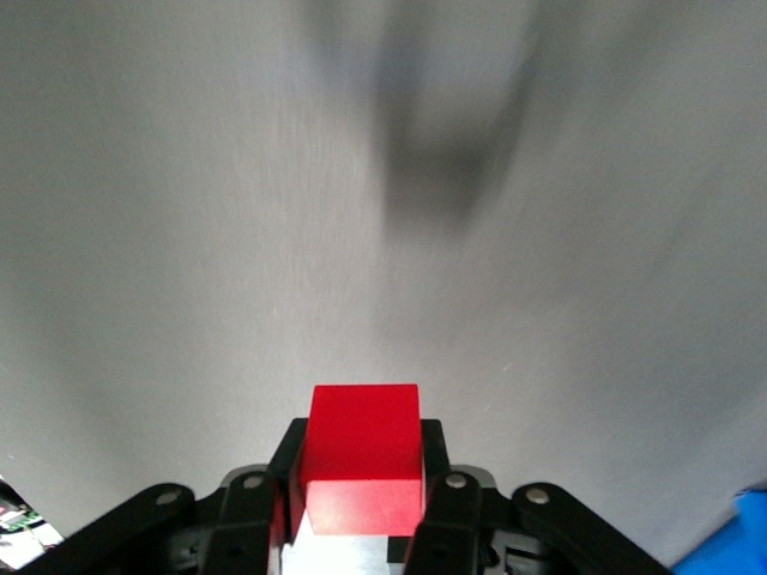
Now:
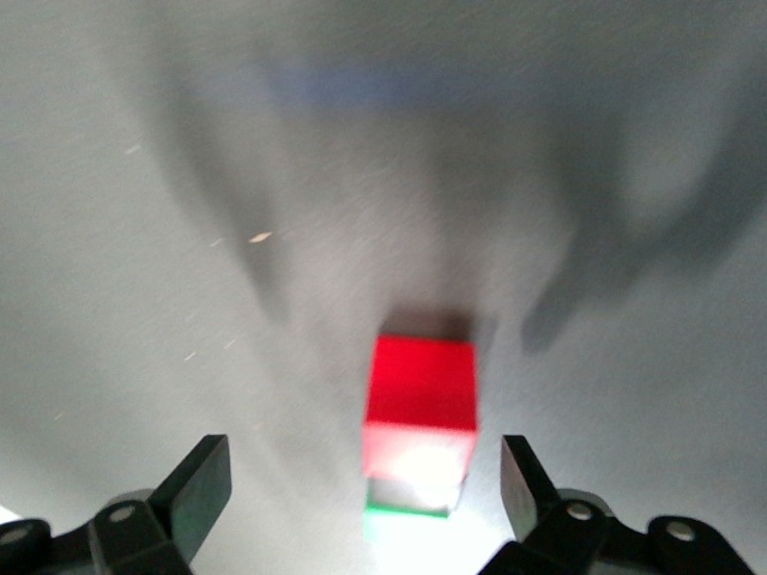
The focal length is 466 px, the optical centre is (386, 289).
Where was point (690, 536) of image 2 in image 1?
on the gripper
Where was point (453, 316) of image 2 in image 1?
hidden
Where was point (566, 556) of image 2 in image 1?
on the gripper
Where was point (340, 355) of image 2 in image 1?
hidden
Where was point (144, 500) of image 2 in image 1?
on the gripper
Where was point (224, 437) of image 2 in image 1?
on the gripper
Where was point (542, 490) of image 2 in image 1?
on the gripper
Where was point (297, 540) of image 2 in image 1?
out of view
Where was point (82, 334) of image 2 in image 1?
hidden
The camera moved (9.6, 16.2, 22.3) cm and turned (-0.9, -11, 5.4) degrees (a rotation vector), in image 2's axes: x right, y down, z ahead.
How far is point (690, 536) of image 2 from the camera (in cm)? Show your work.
Same point in image 1: it moves with the camera, so can't triangulate
Estimated depth ≈ 9.2 cm
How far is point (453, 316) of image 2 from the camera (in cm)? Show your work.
Same point in image 1: hidden, so can't triangulate
Estimated depth ≈ 15.5 cm
